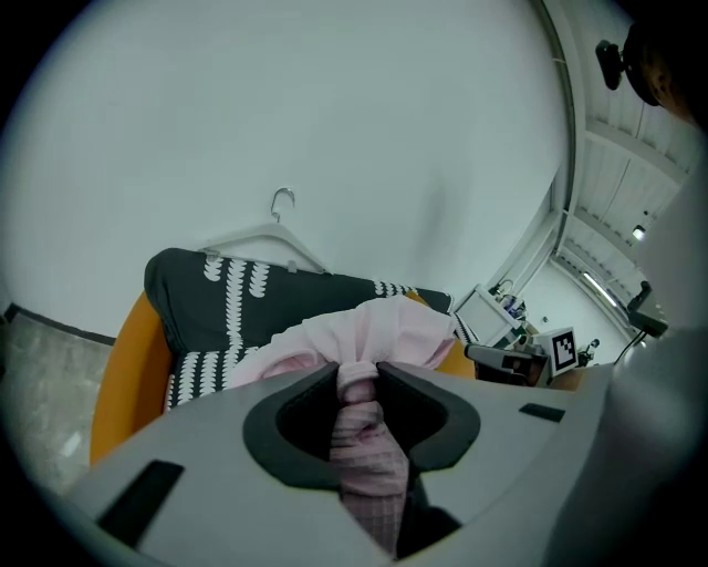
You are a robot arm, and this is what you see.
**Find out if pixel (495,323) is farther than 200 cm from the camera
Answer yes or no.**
no

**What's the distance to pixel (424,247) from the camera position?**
about 73.0 cm

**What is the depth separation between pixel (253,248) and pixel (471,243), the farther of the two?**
about 45.9 cm

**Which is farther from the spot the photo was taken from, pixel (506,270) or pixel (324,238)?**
pixel (506,270)

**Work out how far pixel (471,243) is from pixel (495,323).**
about 84.9 cm

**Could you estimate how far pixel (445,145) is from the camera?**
about 44.1 cm

